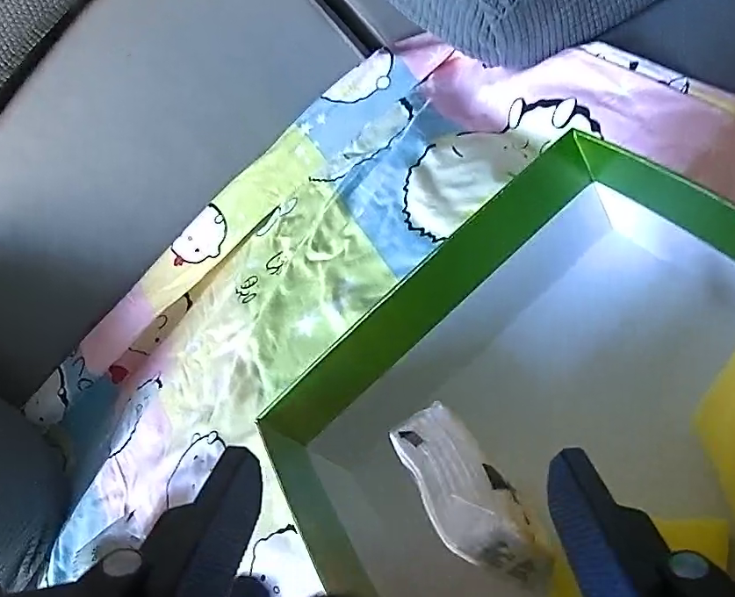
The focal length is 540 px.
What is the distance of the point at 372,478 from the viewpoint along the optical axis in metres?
0.27

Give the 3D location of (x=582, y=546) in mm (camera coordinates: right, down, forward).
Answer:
(39, 46, 86)

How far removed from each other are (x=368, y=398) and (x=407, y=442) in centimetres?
8.0

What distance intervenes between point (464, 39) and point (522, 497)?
0.33 meters

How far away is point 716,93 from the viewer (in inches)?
10.76

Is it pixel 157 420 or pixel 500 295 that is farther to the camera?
pixel 157 420

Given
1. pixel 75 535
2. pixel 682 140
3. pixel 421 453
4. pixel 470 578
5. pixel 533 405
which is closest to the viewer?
pixel 421 453

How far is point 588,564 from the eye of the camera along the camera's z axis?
82 mm

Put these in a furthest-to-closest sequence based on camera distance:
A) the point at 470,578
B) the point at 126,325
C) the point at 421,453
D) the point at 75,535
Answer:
the point at 126,325, the point at 75,535, the point at 470,578, the point at 421,453

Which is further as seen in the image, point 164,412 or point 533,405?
point 164,412

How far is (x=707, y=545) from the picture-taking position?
13.8 centimetres

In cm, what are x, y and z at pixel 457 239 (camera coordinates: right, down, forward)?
(3.9, -2.6, 23.1)

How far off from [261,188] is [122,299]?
0.686 ft

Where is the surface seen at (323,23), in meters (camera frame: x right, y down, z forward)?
(-0.050, -0.288, 0.513)

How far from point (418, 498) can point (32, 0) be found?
560 mm

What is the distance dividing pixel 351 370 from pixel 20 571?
20.07 inches

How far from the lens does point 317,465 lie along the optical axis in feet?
0.81

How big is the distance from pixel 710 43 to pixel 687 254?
0.730ft

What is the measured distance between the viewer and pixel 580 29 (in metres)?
0.36

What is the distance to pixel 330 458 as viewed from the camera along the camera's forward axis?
26.3 cm

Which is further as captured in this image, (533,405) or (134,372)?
(134,372)

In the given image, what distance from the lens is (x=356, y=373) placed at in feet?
0.81

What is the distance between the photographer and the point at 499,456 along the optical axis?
0.23m
